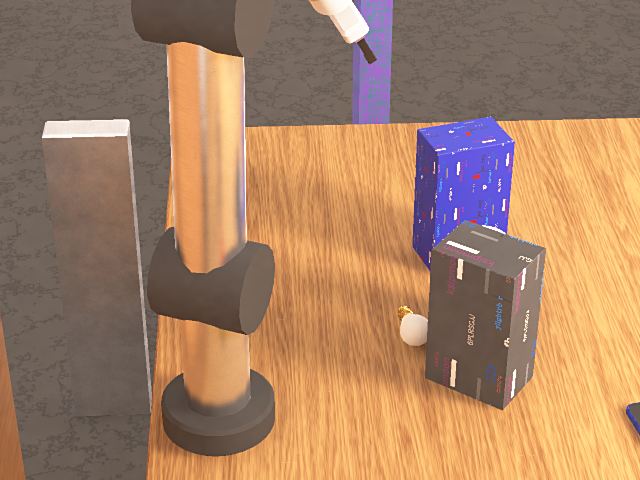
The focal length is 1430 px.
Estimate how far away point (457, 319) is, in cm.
152.1
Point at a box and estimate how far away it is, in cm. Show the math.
Position in the image: (483, 313)
Opposite edges: (473, 397), (490, 229)
Apparent size = sqrt((490 - 473)^2 + (397 - 229)^2) = 169 px
Actual size: about 18.7 cm
Depth = focal length * actual size / apparent size = 1430 * 18.7 / 169 = 158.2 cm
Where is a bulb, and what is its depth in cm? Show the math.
Position in the image: (412, 327)
Opposite edges: (412, 313), (412, 345)
Apparent size = 345 - 313 = 32 px
Actual size: about 3.6 cm
Depth = focal length * actual size / apparent size = 1430 * 3.6 / 32 = 160.9 cm
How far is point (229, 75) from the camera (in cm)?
128.7
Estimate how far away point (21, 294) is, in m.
3.270
